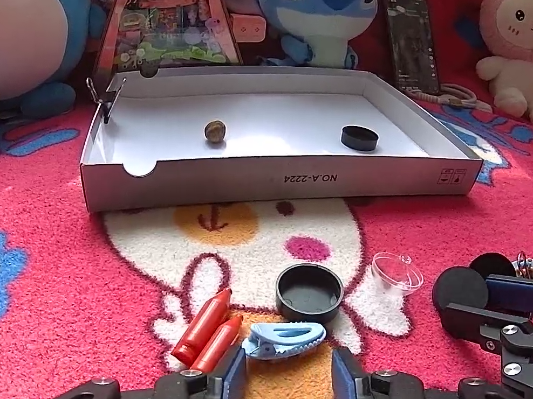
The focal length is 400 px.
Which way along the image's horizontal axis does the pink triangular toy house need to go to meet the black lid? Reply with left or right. right
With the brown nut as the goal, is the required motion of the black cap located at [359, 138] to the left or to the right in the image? left
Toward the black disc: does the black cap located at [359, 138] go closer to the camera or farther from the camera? closer
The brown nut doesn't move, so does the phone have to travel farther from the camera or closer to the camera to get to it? closer
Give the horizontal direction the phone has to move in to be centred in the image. left
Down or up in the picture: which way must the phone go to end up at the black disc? down
